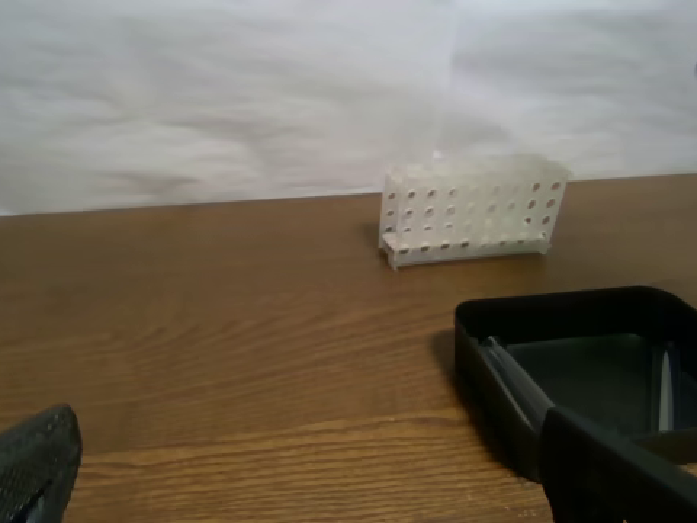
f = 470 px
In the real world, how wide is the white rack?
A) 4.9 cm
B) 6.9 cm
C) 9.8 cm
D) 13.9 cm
C) 9.8 cm
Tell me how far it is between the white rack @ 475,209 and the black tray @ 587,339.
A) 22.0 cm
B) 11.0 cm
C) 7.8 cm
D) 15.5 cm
D) 15.5 cm
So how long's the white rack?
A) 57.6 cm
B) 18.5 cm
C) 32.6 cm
B) 18.5 cm
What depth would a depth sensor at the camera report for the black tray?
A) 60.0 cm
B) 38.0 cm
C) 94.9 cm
B) 38.0 cm
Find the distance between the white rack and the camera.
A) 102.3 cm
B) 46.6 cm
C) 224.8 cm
B) 46.6 cm
